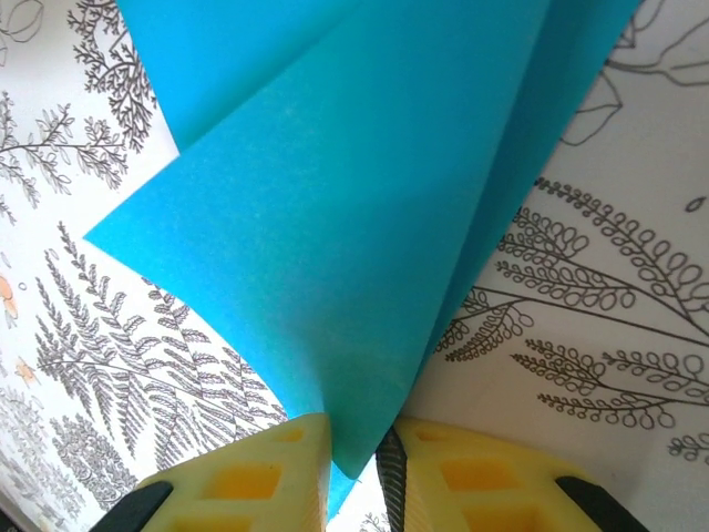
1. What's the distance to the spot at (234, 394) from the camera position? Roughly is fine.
Its depth is about 12 centimetres.
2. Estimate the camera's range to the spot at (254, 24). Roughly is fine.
The camera is 7 centimetres from the spot at (254, 24).
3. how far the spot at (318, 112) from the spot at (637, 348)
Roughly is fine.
Roughly 6 centimetres.
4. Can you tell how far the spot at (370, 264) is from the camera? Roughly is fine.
Close to 7 centimetres.
